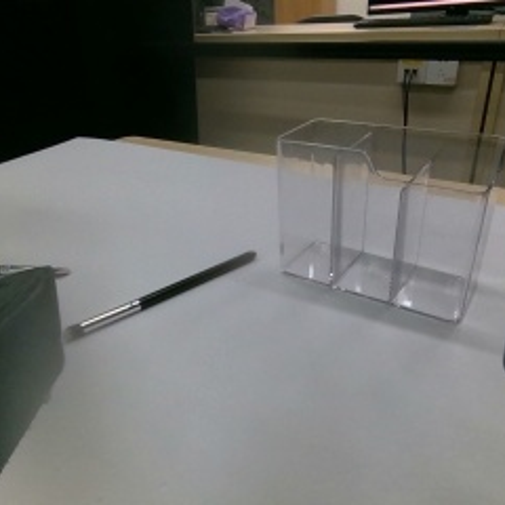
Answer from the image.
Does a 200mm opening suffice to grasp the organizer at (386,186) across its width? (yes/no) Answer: yes
